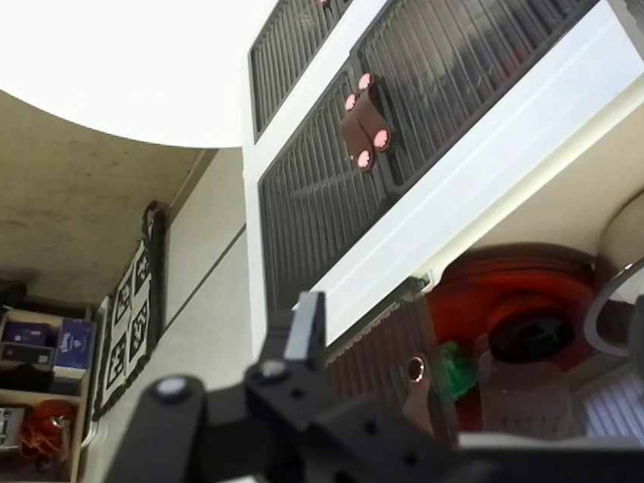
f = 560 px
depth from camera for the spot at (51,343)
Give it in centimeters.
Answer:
The spot at (51,343) is at a depth of 271.4 cm.
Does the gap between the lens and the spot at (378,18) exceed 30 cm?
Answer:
Yes
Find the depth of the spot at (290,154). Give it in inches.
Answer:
From the viewpoint of this photo, the spot at (290,154) is 23.6 in away.
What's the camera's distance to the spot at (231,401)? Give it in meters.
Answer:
The estimated depth of the spot at (231,401) from the camera is 0.115 m.
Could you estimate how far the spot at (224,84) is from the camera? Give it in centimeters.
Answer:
In camera coordinates, the spot at (224,84) has a depth of 92.1 cm.
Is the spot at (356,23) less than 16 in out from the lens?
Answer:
No
